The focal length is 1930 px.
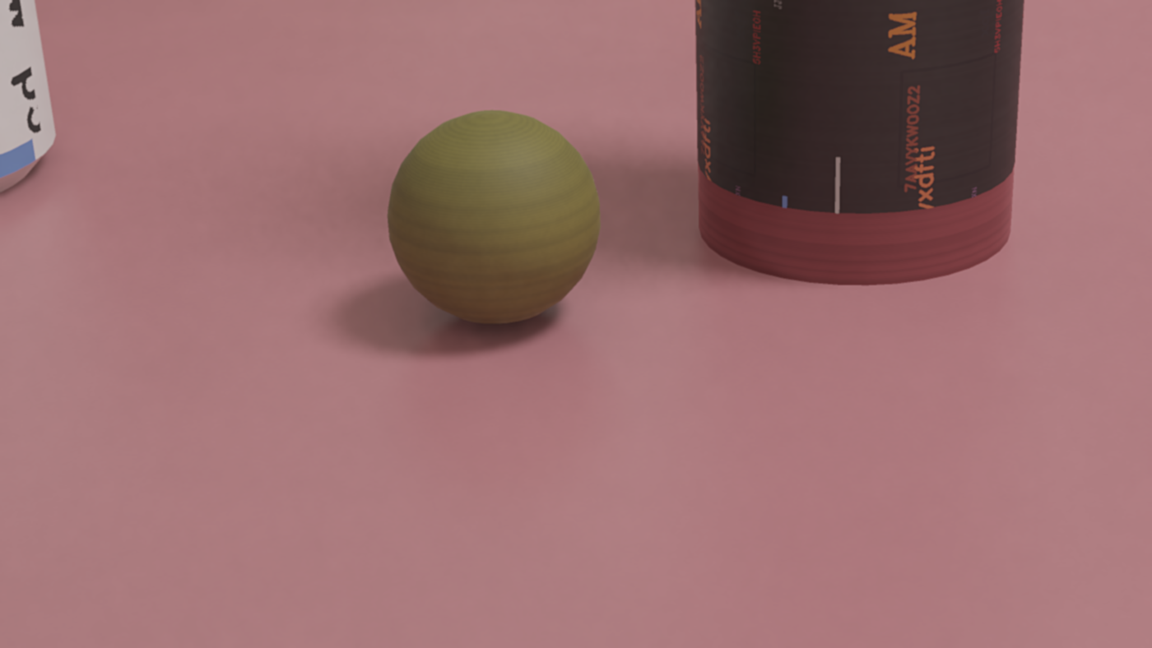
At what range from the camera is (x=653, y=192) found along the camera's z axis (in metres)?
0.427

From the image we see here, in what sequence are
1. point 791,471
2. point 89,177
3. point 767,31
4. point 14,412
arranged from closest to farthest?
point 791,471
point 14,412
point 767,31
point 89,177

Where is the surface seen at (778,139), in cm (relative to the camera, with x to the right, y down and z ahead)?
(3.9, -3.5, 36.9)

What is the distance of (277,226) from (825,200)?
0.122m

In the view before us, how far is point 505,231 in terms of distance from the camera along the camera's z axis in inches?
13.48

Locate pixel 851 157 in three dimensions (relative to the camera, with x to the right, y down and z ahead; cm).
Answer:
(5.2, -3.1, 36.5)

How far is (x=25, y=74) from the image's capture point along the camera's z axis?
0.439m

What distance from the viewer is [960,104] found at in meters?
0.365

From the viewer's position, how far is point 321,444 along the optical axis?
1.063 ft

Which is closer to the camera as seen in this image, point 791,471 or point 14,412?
point 791,471

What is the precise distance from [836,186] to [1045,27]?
19.2cm

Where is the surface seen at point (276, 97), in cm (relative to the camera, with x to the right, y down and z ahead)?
(-7.8, -5.9, 50.3)

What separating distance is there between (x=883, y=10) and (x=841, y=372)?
68 millimetres

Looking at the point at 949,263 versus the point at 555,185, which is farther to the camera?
the point at 949,263

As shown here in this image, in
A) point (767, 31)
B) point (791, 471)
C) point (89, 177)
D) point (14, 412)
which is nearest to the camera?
point (791, 471)

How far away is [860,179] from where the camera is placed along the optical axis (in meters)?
0.367

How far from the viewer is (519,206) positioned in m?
0.343

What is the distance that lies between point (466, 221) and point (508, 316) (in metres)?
0.022

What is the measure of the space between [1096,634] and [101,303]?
20.9 cm

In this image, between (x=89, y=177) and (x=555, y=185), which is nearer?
(x=555, y=185)

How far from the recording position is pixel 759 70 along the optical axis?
0.366 metres

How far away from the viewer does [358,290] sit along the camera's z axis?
383 millimetres
